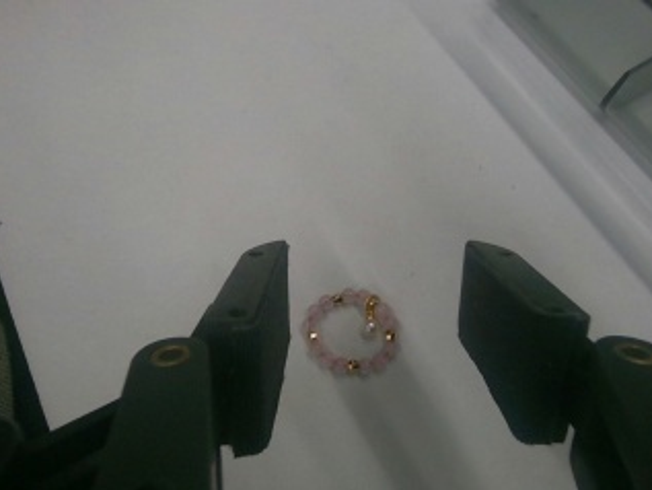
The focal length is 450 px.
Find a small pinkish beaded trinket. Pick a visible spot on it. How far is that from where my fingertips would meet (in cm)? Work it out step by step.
Where the fingertips would meet: at (363, 272), depth ≈ 11.2 cm
Small pinkish beaded trinket: at (381, 324), depth ≈ 13.6 cm
Forward = object depth - fingertip depth = 13.6 - 11.2 = 2.4 cm
Right of the fingertips ≈ 0.7 cm
Down from the fingertips ≈ 1.7 cm
Distance = √(forward² + right² + down²) = √(2.4² + 0.7² + 1.7²) = 3.0 cm
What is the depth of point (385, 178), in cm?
15.1
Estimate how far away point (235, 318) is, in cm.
7.1
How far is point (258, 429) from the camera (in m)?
0.072
